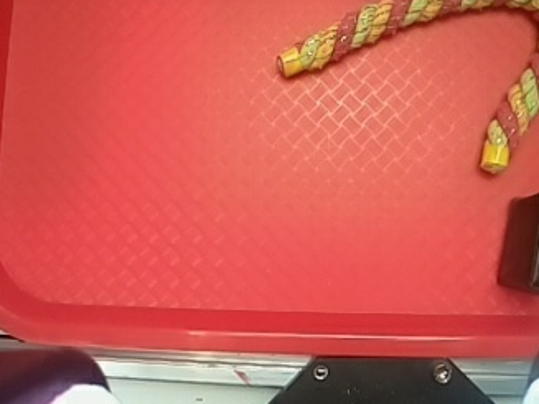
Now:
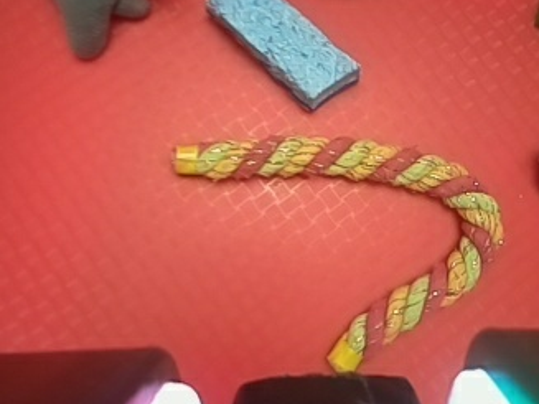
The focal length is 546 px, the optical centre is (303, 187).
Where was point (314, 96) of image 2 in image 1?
out of view
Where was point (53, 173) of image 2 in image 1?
[162, 77]
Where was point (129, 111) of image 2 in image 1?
[215, 16]
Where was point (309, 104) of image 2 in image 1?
out of view
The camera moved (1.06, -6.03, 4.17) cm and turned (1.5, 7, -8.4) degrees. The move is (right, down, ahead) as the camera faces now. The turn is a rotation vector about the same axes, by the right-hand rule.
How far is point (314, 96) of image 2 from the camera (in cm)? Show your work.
In image 1: out of view, so can't triangulate
Estimated depth ≈ 24.4 cm
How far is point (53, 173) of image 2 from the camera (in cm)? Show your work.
In image 1: (162, 77)
Lens distortion: small
Without the rotation = (162, 77) rotated by (-1.5, -7, 8.4) degrees = (107, 63)
Disparity in y = 63 - 173 = -110 px
Pixels from centre = 63 - 187 = -124 px
Depth = (focal length × move down - pixels from centre × move ahead) / disparity = (546 × (-6.03) - (-124) × 4.17) / (-110) = (-3292.38 - (-517.08)) / (-110) = -2775.3 / (-110) = 25.2 cm
